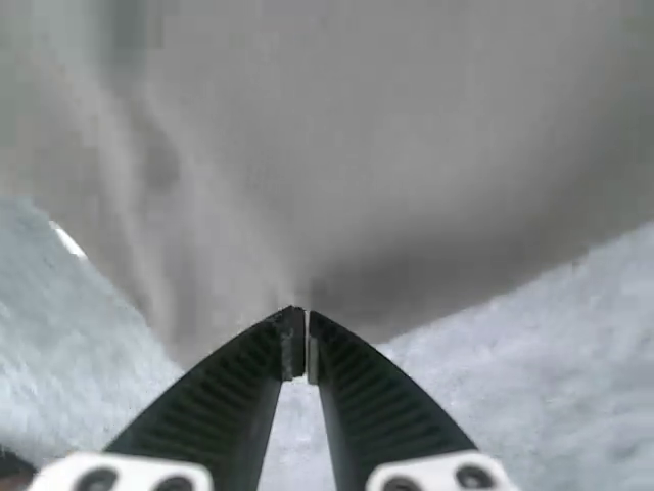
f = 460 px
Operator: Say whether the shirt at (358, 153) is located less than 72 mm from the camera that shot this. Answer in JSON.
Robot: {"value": false}
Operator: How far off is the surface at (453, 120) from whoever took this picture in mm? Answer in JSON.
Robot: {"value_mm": 125}
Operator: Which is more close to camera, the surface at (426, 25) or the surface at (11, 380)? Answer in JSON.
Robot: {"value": "surface at (426, 25)"}
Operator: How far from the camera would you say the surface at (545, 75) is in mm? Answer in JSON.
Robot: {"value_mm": 117}
